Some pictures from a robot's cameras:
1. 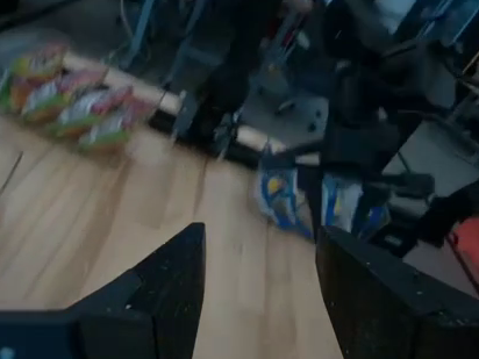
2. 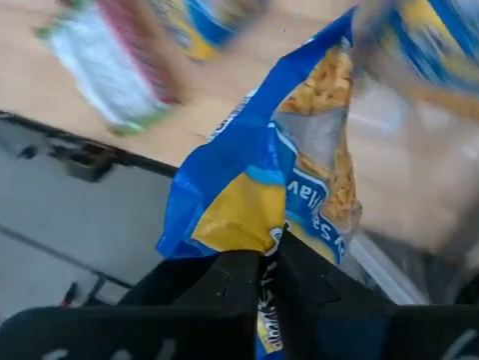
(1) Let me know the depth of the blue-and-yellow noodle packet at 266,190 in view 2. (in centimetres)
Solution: Seen from the camera, the blue-and-yellow noodle packet at 266,190 in view 2 lies at a depth of 9.2 cm.
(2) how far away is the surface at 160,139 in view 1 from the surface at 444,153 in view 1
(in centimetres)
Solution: Straight-line distance, the surface at 444,153 in view 1 to the surface at 160,139 in view 1: 476.6 cm.
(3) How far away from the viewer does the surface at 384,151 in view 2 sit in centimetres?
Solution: From where the picture was taken, the surface at 384,151 in view 2 is about 29.5 cm away.
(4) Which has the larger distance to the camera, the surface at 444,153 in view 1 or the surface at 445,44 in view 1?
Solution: Comparing the surface at 445,44 in view 1 and the surface at 444,153 in view 1, the more distant object is the surface at 444,153 in view 1.
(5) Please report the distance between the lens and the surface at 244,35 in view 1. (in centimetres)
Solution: The camera is separated from the surface at 244,35 in view 1 by 65.8 cm.
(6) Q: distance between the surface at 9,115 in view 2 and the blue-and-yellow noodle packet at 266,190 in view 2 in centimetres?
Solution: The distance separating the surface at 9,115 in view 2 and the blue-and-yellow noodle packet at 266,190 in view 2 is roughly 47.0 cm.
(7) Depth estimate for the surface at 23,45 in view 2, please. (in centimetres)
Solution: The distance from the camera to the surface at 23,45 in view 2 is 35.8 cm.
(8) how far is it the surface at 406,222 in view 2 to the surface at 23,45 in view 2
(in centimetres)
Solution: The estimated distance from the surface at 23,45 in view 2 to the surface at 406,222 in view 2 is 45.6 cm.
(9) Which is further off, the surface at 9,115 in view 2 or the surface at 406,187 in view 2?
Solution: Between the surface at 9,115 in view 2 and the surface at 406,187 in view 2, the object deeper in the scene is the surface at 9,115 in view 2.
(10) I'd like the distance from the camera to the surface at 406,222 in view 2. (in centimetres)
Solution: The range from the camera to the surface at 406,222 in view 2 is 32.7 cm.
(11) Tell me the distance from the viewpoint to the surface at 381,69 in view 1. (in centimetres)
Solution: The camera sees the surface at 381,69 in view 1 at a depth of 40.3 cm.
